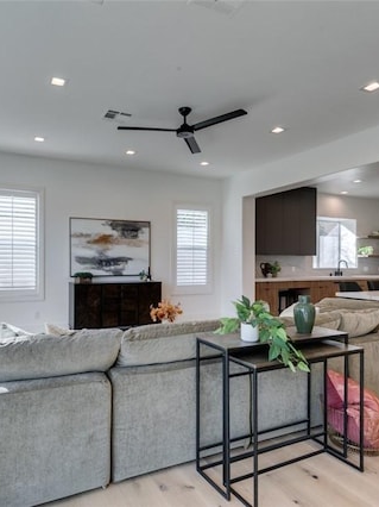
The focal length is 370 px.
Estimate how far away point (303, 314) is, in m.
2.32
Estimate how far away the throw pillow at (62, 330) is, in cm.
224.8
